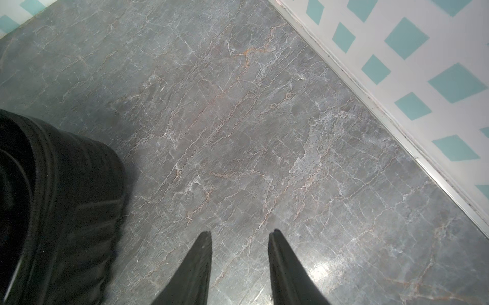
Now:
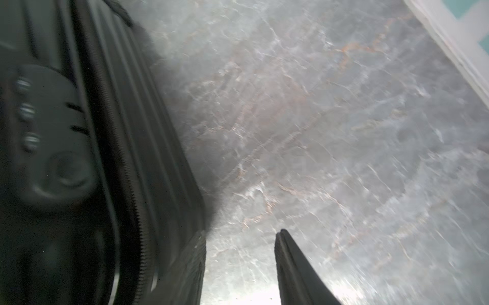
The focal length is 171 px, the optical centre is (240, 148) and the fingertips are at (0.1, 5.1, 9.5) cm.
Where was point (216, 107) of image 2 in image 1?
[144, 118]
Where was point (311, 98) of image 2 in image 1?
[227, 95]
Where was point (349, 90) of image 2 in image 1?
[254, 84]
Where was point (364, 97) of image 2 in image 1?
[265, 87]
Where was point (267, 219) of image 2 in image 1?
[207, 207]
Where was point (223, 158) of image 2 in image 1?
[160, 164]
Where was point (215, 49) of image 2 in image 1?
[136, 66]
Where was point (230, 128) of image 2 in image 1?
[161, 134]
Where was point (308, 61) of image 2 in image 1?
[220, 65]
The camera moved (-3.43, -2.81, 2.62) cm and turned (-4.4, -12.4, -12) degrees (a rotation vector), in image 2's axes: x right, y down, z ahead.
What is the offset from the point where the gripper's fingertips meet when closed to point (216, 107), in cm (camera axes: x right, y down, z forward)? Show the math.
Same point in image 1: (144, 118)
Lens distortion: small
With the camera's turn undone = (144, 118) rotated by (4.4, 12.4, 12) degrees = (195, 93)
Parallax in x = 195 - 216 = -21 px
Pixels from centre = 195 - 240 = -45 px
Depth = (focal length * move right - pixels from centre * move ahead) / parallax = (171 * (-3.43) - (-45) * 2.62) / (-21) = (-586.53 - (-117.9)) / (-21) = -468.63 / (-21) = 22.3 cm
Right of the camera ~ -3.2 cm
Down from the camera ~ -5.0 cm
From the fingertips = (right, down, depth) - fingertips = (-3.2, -5.0, 22.3) - (0.1, 5.1, 9.5) = (-3.3, -10.1, 12.8) cm
Would the fingertips close on that exact spot? no
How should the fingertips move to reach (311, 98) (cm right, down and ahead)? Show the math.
Same point in image 1: (227, 95)
Lens distortion: small
With the camera's turn undone = (227, 95) rotated by (4.4, 12.4, 12) degrees = (277, 82)
Parallax in x = 277 - 311 = -34 px
Pixels from centre = 277 - 240 = 37 px
Depth = (focal length * move right - pixels from centre * move ahead) / parallax = (171 * (-3.43) - 37 * 2.62) / (-34) = (-586.53 - 96.94) / (-34) = -683.47 / (-34) = 20.1 cm
Right of the camera ~ 8.2 cm
Down from the camera ~ -5.4 cm
From the fingertips = (right, down, depth) - fingertips = (8.2, -5.4, 20.1) - (0.1, 5.1, 9.5) = (8.1, -10.5, 10.6) cm
Would the fingertips close on that exact spot? no
